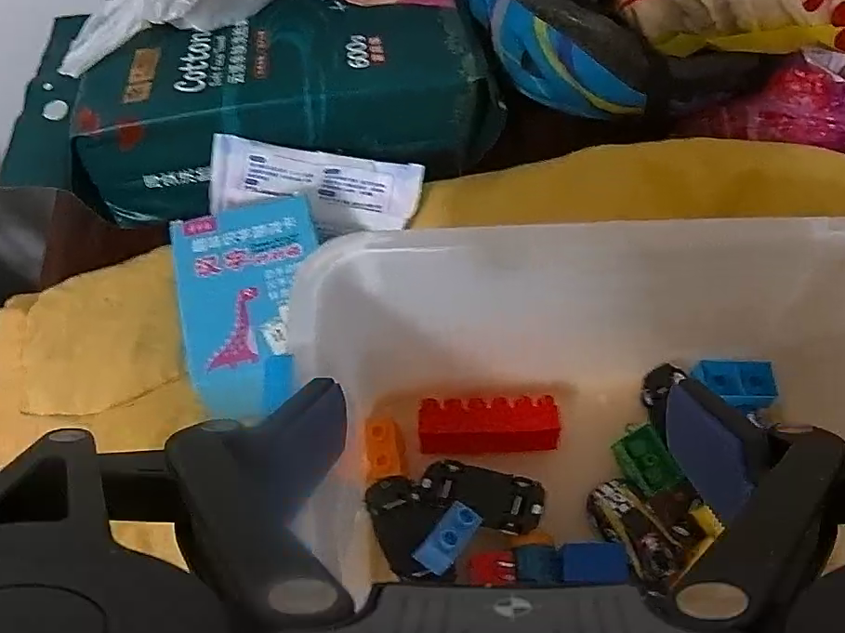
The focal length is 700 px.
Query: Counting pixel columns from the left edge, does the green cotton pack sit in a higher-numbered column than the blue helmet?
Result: no
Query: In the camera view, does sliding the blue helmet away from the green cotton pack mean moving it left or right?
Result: right
